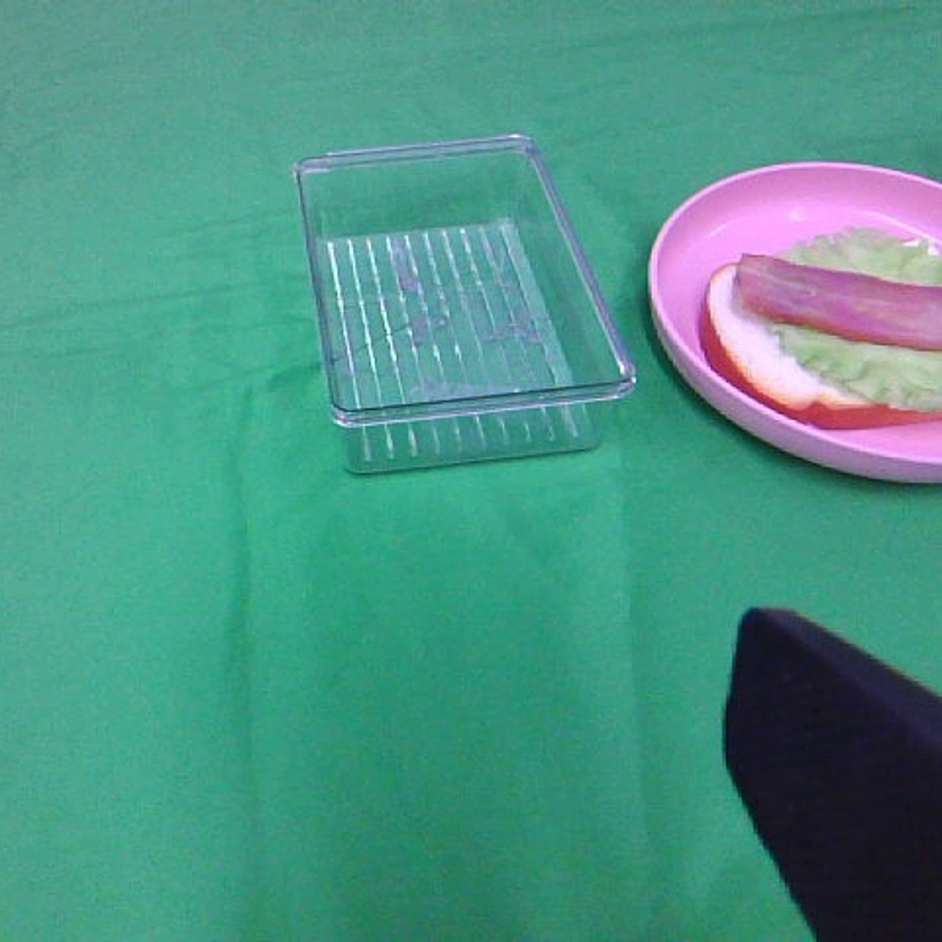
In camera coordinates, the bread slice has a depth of 45.9 cm.
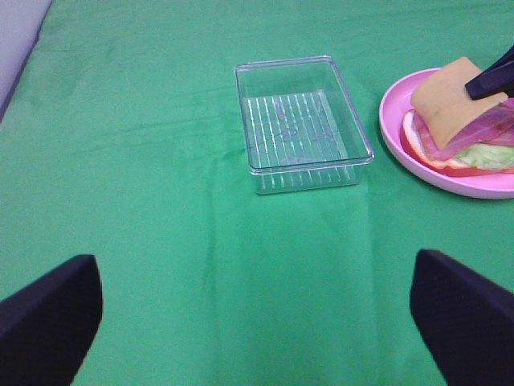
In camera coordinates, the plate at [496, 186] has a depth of 43.8 cm.
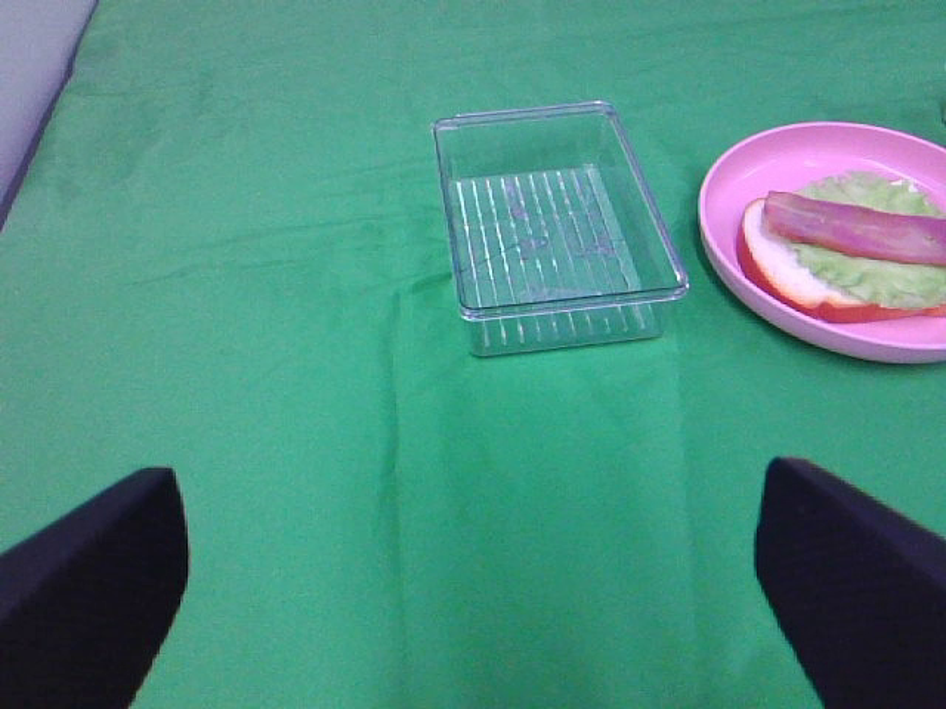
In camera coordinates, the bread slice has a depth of 46.2 cm.
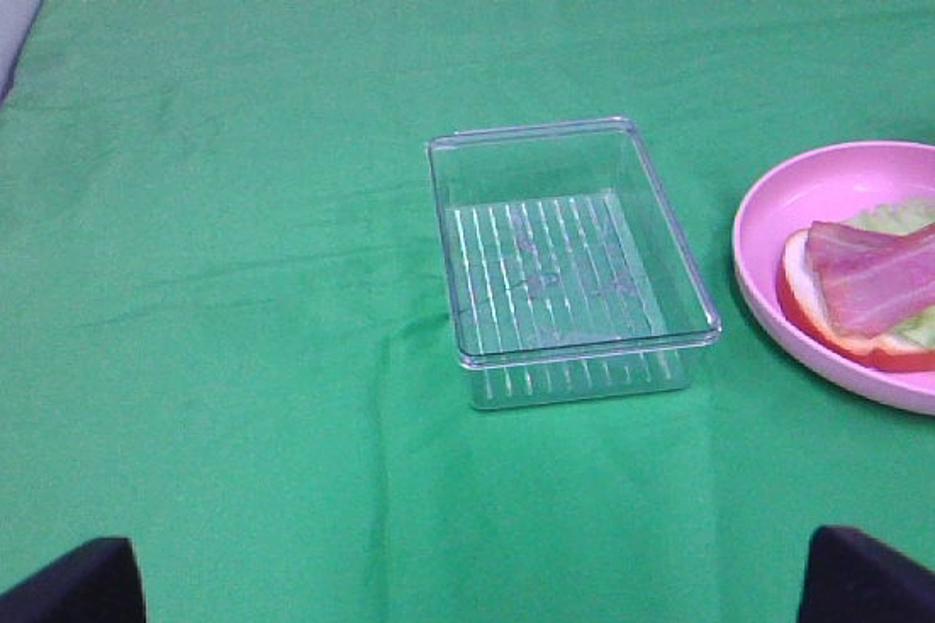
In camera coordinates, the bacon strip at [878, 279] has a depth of 46.0 cm.
